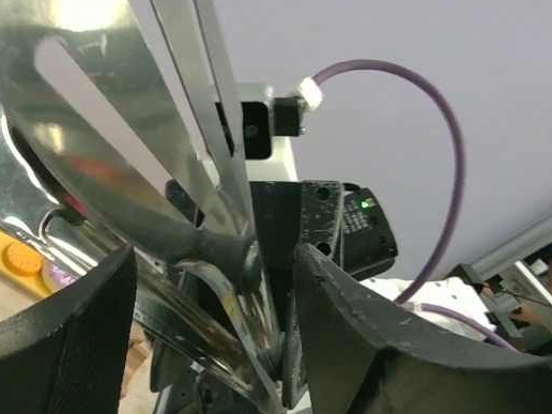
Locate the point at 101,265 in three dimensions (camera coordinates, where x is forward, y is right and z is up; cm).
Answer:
(11.7, -4.6, -1.6)

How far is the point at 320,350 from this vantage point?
0.11 metres

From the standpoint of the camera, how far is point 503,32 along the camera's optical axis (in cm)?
64.9

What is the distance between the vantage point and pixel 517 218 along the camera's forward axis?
2.568 ft

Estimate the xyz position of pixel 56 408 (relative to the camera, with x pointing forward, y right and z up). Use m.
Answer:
(0.070, -0.035, -0.032)

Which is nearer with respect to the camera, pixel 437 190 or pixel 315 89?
pixel 315 89

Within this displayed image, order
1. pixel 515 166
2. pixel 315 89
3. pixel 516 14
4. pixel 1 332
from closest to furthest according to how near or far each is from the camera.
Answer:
pixel 1 332
pixel 315 89
pixel 516 14
pixel 515 166

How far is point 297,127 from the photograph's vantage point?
0.29 m

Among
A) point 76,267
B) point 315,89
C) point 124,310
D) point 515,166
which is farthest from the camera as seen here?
point 515,166

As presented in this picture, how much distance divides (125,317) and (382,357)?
0.08m

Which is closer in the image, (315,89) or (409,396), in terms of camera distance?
(409,396)

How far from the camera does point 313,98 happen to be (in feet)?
0.97

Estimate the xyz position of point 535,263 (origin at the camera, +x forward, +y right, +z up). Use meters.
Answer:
(0.966, 0.497, -0.109)

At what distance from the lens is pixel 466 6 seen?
633 mm

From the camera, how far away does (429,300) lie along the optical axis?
18.56 inches

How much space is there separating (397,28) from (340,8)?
0.08 m

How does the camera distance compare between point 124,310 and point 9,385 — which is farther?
point 124,310

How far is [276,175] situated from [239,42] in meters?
0.43

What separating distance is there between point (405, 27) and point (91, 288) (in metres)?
0.64

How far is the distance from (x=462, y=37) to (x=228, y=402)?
555mm

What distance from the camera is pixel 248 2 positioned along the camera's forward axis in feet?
2.06

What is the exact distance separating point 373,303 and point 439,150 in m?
0.68

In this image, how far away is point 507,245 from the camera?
31.17 inches
